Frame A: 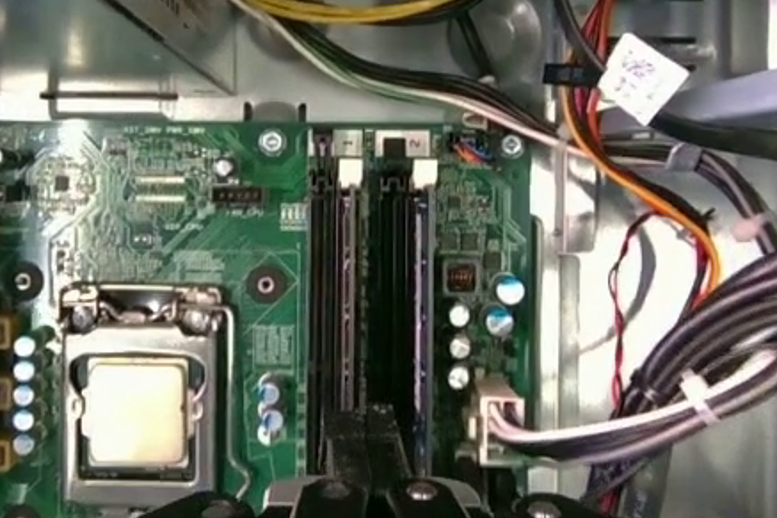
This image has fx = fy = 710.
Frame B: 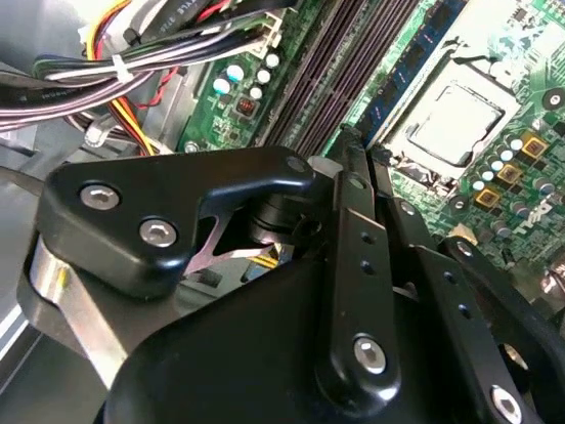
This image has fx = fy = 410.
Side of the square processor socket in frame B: right.
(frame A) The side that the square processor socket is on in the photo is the left.
